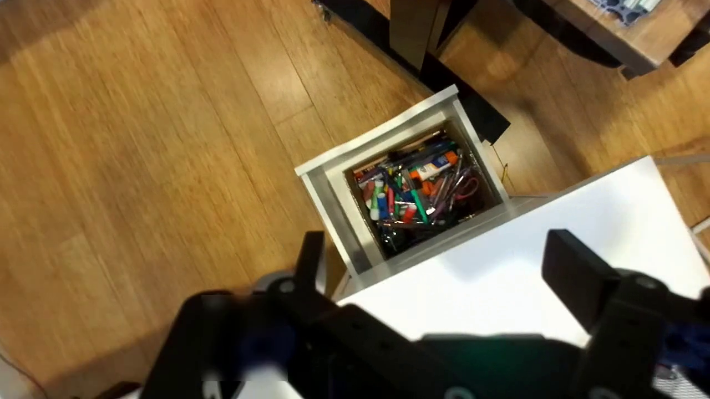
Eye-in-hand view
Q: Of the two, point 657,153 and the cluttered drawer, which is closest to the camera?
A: the cluttered drawer
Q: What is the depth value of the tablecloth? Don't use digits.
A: not in this picture
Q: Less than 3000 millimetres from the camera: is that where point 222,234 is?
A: yes
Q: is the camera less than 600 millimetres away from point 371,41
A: no
